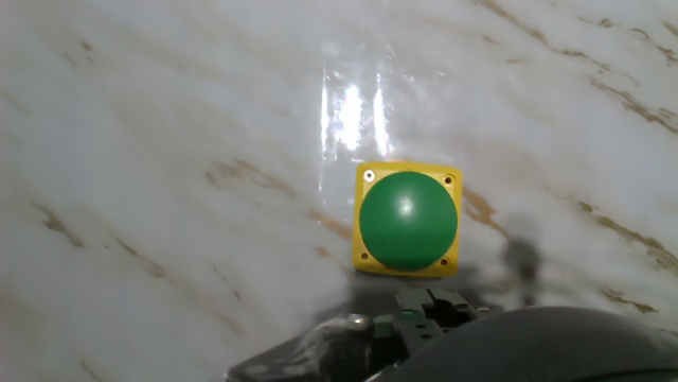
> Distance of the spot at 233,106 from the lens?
385 mm
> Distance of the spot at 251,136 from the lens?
384 mm
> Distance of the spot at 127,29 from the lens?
387 mm
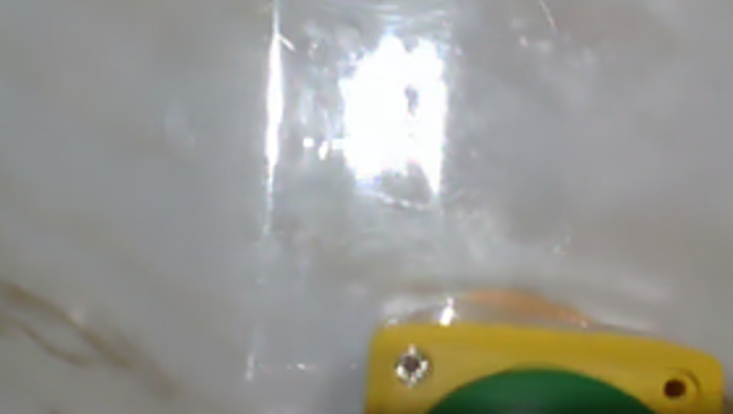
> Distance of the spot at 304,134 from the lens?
305 mm
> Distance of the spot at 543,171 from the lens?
304 mm
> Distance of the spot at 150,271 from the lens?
303 mm
